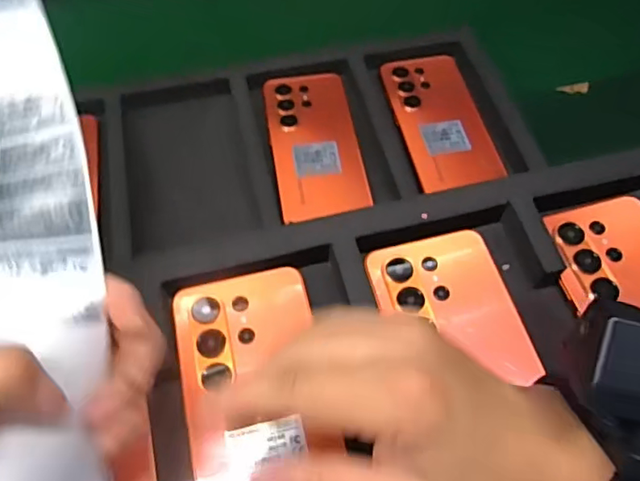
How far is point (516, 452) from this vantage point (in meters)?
0.18

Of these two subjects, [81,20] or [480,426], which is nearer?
[480,426]

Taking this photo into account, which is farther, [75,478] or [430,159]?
[430,159]

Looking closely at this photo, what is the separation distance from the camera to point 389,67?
540 mm

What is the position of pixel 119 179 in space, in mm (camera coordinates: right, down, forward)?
(-169, -51, 461)

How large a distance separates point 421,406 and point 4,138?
261mm

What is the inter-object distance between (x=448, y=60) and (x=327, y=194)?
0.20 metres

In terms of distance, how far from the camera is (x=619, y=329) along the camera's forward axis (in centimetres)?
16.7

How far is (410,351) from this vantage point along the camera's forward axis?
181mm

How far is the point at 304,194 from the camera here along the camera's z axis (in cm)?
46.6

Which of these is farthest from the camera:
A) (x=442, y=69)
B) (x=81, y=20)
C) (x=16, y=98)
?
(x=81, y=20)

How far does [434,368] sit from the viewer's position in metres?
0.18

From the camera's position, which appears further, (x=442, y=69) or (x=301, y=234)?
(x=442, y=69)

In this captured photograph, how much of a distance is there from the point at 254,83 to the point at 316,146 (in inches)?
3.84

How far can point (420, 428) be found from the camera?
0.17m

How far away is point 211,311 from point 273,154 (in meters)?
0.21

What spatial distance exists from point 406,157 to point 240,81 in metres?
0.17

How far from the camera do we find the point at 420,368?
174 mm

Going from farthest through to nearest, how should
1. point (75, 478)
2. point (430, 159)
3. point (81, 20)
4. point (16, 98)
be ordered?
point (81, 20), point (430, 159), point (16, 98), point (75, 478)

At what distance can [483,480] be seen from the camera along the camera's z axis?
0.18 m

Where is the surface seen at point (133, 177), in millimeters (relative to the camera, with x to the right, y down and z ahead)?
(-159, -54, 464)

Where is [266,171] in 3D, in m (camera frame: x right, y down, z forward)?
(-0.046, -0.059, 0.469)

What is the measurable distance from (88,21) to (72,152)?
578 mm
